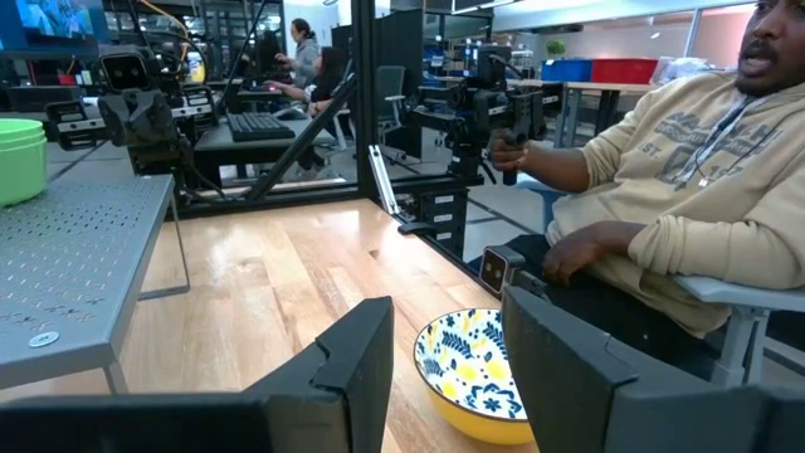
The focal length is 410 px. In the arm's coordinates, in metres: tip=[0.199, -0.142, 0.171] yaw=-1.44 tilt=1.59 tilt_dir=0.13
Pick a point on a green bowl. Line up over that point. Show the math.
Green bowl: at (23, 170)
Going straight down, the gripper lands: below the picture
Gap right in the picture ~ -0.327 m
Gap up in the picture ~ 0.236 m
Picture right, in the arm's axes = (cos(yaw), sin(yaw)) = (cos(-1.44), sin(-1.44)) = (0.130, -0.991)
Picture up, in the arm's axes = (-sin(yaw), cos(yaw)) = (0.991, 0.130)
Move = gap right * picture right + gap up * picture up = -0.327 * (0.130, -0.991) + 0.236 * (0.991, 0.130) = (0.191, 0.355) m
Goal = tip + move = (0.199, -0.142) + (0.191, 0.355) = (0.390, 0.213) m
Length of the move = sqrt(0.191**2 + 0.355**2) = 0.403 m
Already lined up (within 0.02 m)? 0.403 >= 0.02, so no
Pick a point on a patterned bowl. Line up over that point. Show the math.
Patterned bowl: at (459, 347)
Going straight down, the gripper lands: below the picture
Gap right in the picture ~ 0.040 m
Gap up in the picture ~ 0.187 m
Picture right, in the arm's axes = (cos(yaw), sin(yaw)) = (cos(-1.44), sin(-1.44)) = (0.130, -0.991)
Picture up, in the arm's axes = (-sin(yaw), cos(yaw)) = (0.991, 0.130)
Move = gap right * picture right + gap up * picture up = 0.040 * (0.130, -0.991) + 0.187 * (0.991, 0.130) = (0.191, -0.015) m
Goal = tip + move = (0.199, -0.142) + (0.191, -0.015) = (0.390, -0.157) m
Length of the move = sqrt(0.191**2 + (-0.015)**2) = 0.192 m
Already lined up (within 0.02 m)? 0.192 >= 0.02, so no
